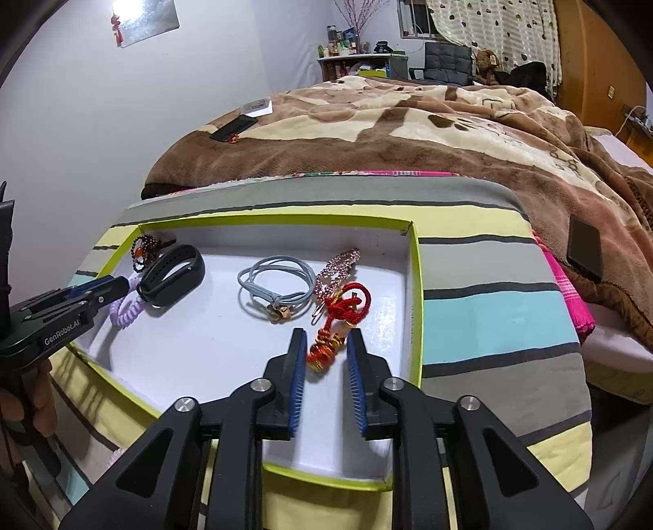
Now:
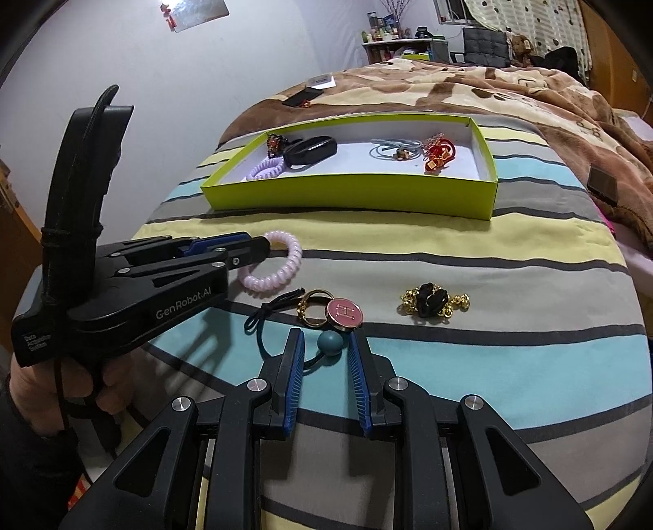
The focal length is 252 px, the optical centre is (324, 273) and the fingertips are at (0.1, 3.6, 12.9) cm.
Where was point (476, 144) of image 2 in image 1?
[411, 273]
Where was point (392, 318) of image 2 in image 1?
out of view
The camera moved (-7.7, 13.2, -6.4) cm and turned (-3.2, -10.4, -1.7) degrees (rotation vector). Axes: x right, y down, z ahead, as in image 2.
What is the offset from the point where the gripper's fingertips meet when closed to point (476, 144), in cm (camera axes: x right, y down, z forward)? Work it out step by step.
Same point in image 1: (411, 273)
Lens distortion: too large to triangulate
Depth by eye: about 19.4 cm
Right of the camera: about 15.3 cm
Down from the camera: about -13.0 cm
Offset = (right, down, depth) - fingertips = (15.3, -13.0, 19.4) - (0.1, 3.6, 12.9) = (15.2, -16.6, 6.5) cm
Between the fingers? no
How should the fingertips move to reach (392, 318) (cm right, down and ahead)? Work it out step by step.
Same point in image 1: out of view, so can't triangulate
Depth by eye: about 12.9 cm
Right of the camera: about 3.6 cm
Down from the camera: about 2.4 cm
Offset = (right, down, depth) - fingertips = (3.6, 2.4, 12.9) - (0.1, 3.6, 12.9) = (3.5, -1.2, 0.0) cm
Between the fingers? maybe
